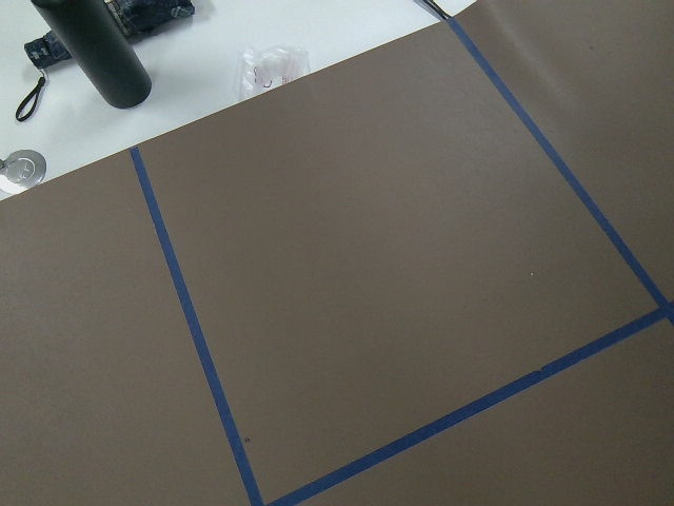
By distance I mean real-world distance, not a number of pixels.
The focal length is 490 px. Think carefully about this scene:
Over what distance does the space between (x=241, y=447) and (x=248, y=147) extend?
30.9 cm

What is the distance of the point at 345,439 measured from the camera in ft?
1.39

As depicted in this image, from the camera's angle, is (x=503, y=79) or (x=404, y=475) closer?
(x=404, y=475)

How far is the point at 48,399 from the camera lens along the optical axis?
0.45 metres

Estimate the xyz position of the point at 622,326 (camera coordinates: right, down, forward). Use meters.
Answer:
(0.260, 0.065, 0.444)

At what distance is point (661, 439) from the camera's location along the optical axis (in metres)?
0.41

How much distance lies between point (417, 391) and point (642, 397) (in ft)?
0.63

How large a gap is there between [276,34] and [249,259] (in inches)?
16.27

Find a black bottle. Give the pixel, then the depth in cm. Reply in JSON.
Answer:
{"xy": [95, 52], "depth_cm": 61.5}

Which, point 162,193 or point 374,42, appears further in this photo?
point 374,42

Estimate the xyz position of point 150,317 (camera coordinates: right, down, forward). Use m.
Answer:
(-0.182, 0.061, 0.476)

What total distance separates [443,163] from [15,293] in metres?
0.46

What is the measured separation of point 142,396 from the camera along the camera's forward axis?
44.9 centimetres

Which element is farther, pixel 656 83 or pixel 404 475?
pixel 656 83

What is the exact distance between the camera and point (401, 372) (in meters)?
0.44

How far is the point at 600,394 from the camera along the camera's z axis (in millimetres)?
424

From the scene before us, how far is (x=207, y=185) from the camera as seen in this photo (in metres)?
0.53

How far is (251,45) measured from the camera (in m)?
0.73
